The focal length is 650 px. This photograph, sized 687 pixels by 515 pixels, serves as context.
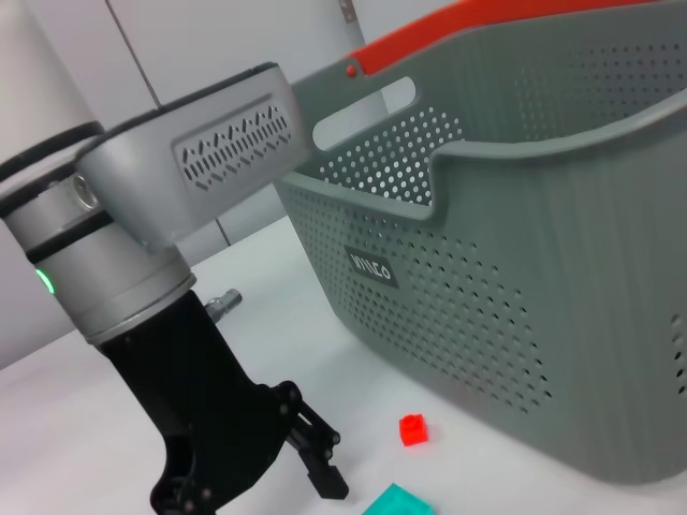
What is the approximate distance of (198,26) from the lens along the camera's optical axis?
2.470ft

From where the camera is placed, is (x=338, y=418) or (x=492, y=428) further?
(x=338, y=418)

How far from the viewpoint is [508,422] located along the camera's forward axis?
0.365 metres

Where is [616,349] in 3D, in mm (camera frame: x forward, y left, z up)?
(273, -111, -37)

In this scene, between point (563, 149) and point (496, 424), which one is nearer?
point (563, 149)

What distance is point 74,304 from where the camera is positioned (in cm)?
28.3

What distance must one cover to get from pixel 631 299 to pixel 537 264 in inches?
1.51

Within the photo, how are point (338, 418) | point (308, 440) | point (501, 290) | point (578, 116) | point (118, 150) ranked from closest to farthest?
point (118, 150)
point (501, 290)
point (308, 440)
point (338, 418)
point (578, 116)

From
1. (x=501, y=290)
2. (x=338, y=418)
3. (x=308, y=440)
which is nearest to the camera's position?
(x=501, y=290)

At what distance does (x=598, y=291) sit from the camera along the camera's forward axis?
25.9 cm

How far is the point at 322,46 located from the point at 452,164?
603 millimetres

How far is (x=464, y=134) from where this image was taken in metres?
0.604

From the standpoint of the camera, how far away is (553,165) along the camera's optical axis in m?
0.232

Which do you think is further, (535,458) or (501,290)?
(535,458)

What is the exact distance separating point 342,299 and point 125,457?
207 millimetres

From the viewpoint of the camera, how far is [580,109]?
53.3 centimetres

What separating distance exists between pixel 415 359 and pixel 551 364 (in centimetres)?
13.1

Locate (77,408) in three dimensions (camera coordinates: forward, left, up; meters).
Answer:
(0.595, 0.247, -0.134)

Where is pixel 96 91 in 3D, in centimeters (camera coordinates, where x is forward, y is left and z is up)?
(72.6, 28.1, 18.8)

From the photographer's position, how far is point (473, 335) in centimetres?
34.0

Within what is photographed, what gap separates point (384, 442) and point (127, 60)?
536 millimetres

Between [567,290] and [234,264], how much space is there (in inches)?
21.04

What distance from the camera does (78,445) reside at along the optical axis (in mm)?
541
